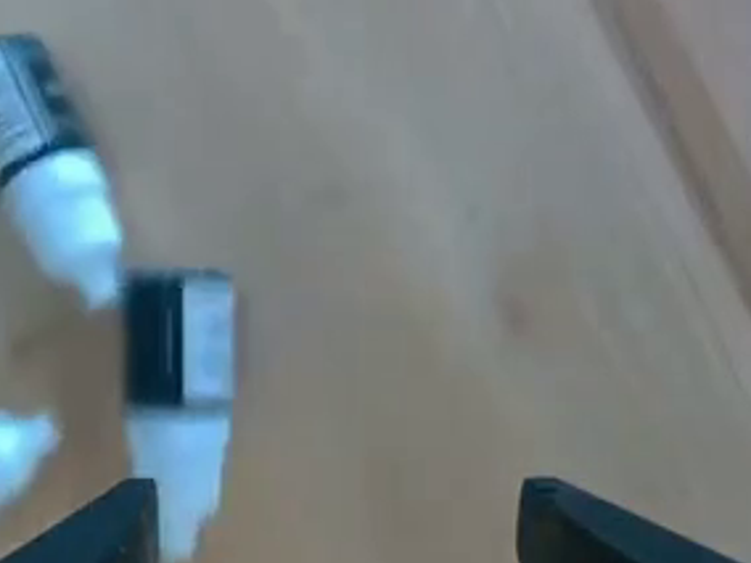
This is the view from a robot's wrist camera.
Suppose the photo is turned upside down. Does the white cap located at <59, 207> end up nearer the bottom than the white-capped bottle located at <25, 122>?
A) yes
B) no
B

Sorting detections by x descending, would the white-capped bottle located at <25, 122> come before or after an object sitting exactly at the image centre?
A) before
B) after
B

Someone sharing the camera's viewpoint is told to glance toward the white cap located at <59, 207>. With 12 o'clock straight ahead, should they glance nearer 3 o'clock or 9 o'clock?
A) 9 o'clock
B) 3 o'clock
A

